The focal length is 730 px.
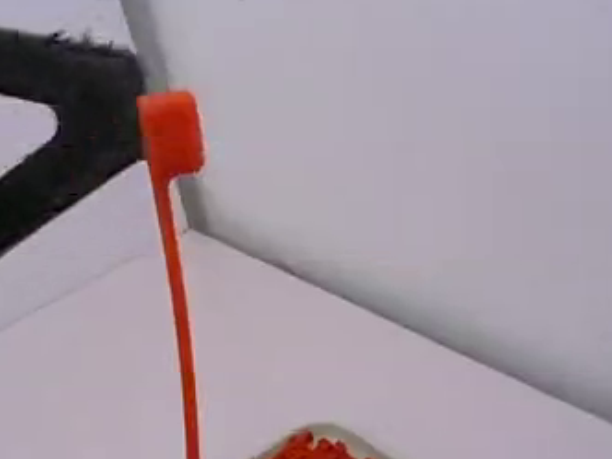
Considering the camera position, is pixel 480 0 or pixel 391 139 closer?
pixel 480 0

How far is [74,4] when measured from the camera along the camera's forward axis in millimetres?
780

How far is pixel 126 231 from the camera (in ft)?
2.86

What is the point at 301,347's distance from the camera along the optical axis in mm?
663

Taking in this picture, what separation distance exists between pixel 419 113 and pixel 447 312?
175mm

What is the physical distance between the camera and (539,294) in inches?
22.08

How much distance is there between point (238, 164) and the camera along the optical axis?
821 mm

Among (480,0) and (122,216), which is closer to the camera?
(480,0)

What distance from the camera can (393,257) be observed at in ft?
2.22

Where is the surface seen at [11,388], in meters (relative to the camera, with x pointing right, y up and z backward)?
(-0.293, -0.156, -0.679)

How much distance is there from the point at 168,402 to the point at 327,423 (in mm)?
153

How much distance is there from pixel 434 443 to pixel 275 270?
0.32m

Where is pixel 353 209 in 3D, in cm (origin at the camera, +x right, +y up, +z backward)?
(4.2, 1.8, -69.6)

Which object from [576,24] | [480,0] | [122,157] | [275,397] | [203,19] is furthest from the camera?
[203,19]

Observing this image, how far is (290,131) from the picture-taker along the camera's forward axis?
723 mm

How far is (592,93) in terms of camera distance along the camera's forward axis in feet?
1.55

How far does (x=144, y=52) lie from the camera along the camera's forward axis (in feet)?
2.81

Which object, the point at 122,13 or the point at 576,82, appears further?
the point at 122,13

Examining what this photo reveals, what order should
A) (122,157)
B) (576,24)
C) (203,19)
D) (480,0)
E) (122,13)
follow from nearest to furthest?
(122,157), (576,24), (480,0), (203,19), (122,13)

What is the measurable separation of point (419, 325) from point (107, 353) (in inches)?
11.99

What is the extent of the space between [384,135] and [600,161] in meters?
0.19

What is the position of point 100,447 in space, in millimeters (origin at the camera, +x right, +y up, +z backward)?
(-171, -182, -575)

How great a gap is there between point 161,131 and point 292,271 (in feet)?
2.46
